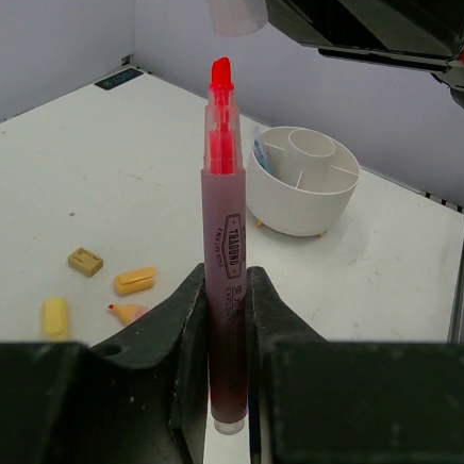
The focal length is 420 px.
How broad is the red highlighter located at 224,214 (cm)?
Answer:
1.1 cm
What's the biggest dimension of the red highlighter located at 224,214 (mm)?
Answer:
104 mm
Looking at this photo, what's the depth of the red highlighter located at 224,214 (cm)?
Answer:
10.3 cm
